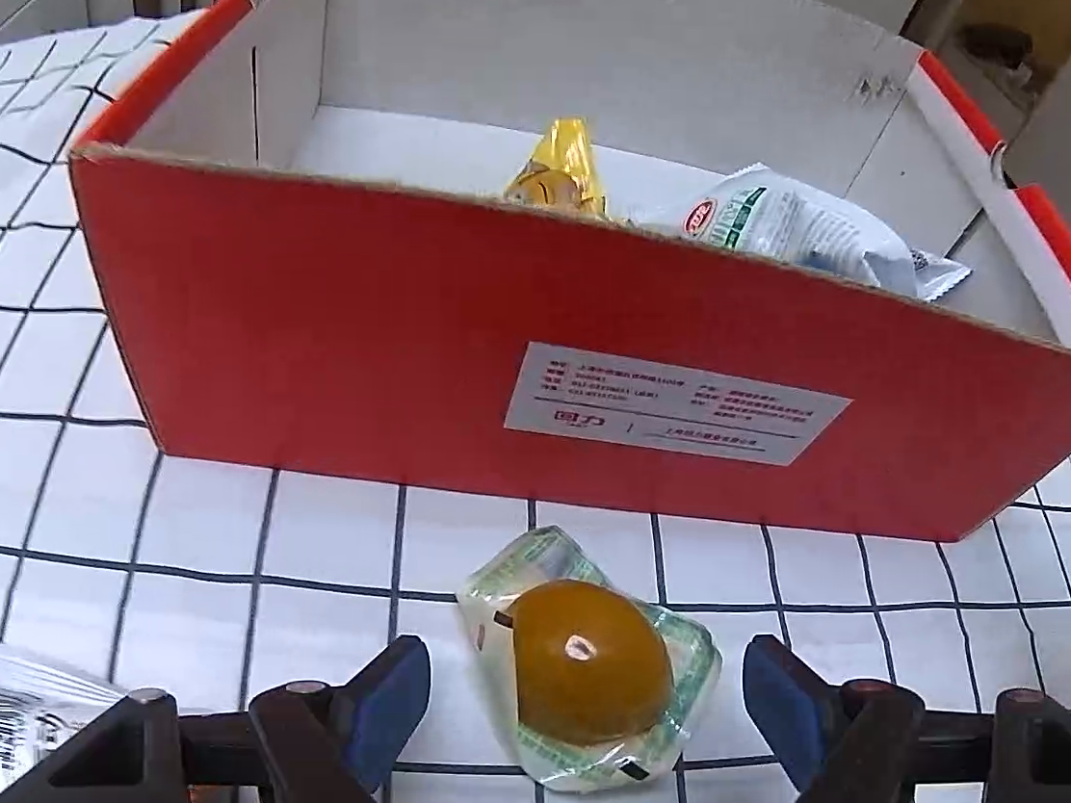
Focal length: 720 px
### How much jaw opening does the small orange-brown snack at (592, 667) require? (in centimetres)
3.1 cm

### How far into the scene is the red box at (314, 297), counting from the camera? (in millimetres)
134 mm

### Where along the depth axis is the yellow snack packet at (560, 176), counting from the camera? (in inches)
9.5 in

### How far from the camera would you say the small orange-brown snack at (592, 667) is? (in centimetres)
13.9 cm

